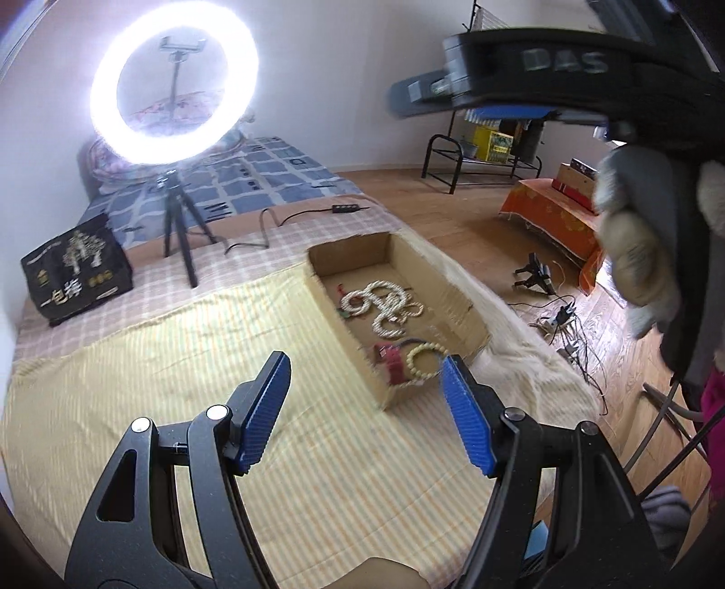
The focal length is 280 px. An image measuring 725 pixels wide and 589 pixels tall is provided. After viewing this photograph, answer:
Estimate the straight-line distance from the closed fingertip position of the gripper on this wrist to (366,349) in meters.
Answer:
0.24

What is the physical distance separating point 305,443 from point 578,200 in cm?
197.8

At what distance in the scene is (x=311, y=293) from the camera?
0.43m

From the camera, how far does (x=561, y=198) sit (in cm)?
135.8

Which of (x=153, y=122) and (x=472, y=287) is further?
(x=472, y=287)

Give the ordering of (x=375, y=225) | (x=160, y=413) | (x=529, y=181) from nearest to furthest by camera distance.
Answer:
1. (x=160, y=413)
2. (x=375, y=225)
3. (x=529, y=181)

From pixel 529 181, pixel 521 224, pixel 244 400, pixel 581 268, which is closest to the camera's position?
pixel 244 400

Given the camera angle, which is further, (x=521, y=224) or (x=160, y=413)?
(x=521, y=224)

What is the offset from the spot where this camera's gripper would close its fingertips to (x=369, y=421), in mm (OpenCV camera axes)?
(7, 118, 160)

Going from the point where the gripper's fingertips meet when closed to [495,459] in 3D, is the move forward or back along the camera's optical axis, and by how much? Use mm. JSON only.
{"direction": "back", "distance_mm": 71}

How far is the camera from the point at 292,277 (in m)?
0.46

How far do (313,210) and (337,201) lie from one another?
8.7cm

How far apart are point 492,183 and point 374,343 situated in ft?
7.94

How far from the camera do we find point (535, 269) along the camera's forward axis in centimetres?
103.0

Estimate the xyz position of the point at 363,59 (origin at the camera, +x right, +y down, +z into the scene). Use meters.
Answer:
(0.001, -1.475, 1.373)

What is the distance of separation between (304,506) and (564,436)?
253 millimetres

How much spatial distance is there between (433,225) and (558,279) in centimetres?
73.7

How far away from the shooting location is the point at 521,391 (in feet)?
1.09

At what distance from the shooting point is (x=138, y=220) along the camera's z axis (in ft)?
1.89

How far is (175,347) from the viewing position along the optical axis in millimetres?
319

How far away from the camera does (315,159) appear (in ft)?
5.66

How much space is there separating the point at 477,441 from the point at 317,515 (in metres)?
0.23

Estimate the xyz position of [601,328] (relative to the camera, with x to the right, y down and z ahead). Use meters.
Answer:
(1.114, 0.197, 0.946)

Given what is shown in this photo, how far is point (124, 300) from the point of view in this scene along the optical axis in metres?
0.36

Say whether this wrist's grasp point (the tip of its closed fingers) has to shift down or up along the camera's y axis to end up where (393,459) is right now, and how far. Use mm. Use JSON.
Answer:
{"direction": "down", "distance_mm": 151}

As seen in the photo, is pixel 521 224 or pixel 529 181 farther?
pixel 521 224

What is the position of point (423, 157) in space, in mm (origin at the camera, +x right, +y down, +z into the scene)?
(514, -1095, 2163)
